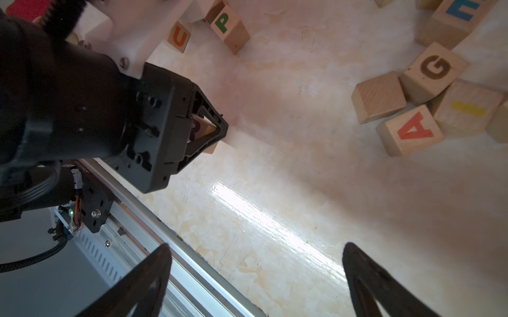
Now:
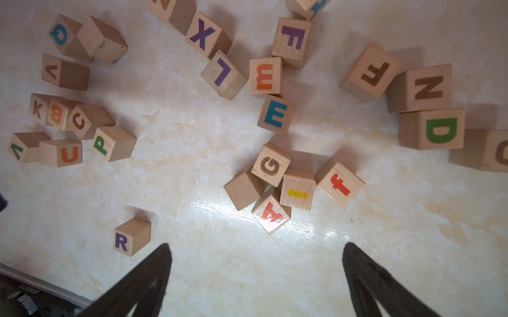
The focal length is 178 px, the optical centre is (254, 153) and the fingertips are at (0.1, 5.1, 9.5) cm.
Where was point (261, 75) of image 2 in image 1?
out of view
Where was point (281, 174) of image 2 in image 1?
[449, 79]
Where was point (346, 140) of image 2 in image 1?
out of view
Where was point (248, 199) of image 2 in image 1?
[388, 104]
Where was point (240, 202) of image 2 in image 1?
[375, 106]
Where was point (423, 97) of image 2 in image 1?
out of view
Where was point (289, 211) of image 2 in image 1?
[445, 129]
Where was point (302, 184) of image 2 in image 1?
[480, 96]
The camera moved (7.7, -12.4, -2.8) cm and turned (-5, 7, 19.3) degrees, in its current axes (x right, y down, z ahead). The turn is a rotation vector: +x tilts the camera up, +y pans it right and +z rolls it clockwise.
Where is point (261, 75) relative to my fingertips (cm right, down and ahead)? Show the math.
Match in image 1: out of view, so can't triangulate
Depth by eye ~ 16.2 cm
Right of the camera ~ 0.7 cm
Down from the camera ~ -6.6 cm
From the fingertips = (right, down, depth) - fingertips = (0.7, -6.6, 16.2) - (0.1, 5.1, 9.5) = (0.6, -11.7, 6.7) cm
If I closed now, would that point be between the fingertips? no
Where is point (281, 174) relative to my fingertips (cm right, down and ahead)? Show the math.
Match in image 1: (449, 79)
Lens distortion: small
Corrected for the turn = (449, 79) rotated by (5, -7, -19.3) degrees = (381, 15)
Shift in y = 15 - 174 = -159 px
Pixels from centre = 15 - 153 = -138 px
Depth = (focal length * move down - pixels from centre * move ahead) / shift = (178 * (-12.4) - (-138) * (-2.8)) / (-159) = (-2207.2 - 386.4) / (-159) = -2593.6 / (-159) = 16.3 cm
Right of the camera = (x - centre x) * depth / focal length = (281 - 254) * 16.3 / 178 = 2.5 cm
Down from the camera = (y - centre y) * depth / focal length = (174 - 153) * 16.3 / 178 = 1.9 cm
From the fingertips = (right, down, depth) - fingertips = (2.5, 1.9, 16.3) - (0.1, 5.1, 9.5) = (2.4, -3.2, 6.8) cm
If I closed now, would that point be between the fingertips? no
